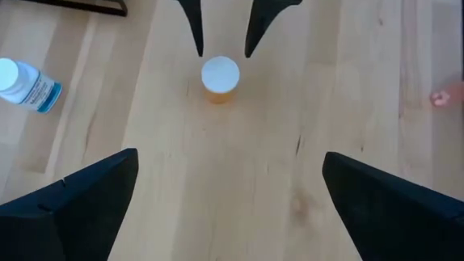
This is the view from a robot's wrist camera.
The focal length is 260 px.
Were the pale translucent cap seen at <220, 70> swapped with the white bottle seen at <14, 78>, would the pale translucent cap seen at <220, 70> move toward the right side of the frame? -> no
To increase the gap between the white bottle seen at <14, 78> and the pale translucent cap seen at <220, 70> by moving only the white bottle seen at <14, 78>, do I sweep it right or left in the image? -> left
